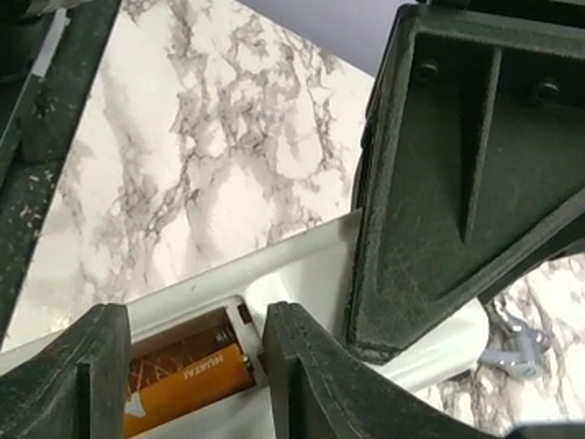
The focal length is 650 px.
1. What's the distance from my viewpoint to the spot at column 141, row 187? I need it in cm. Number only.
47.4
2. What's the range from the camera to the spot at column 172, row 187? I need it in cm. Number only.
49.1
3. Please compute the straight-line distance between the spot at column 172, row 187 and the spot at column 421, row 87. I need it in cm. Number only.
34.4
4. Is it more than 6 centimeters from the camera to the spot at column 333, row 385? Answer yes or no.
Yes
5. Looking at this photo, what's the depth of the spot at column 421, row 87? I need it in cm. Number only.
17.1
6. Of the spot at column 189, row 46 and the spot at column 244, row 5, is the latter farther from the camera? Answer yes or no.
Yes
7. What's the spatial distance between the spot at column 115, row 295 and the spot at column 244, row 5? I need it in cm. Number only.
39.4
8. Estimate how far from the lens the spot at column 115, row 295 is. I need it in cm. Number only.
41.2
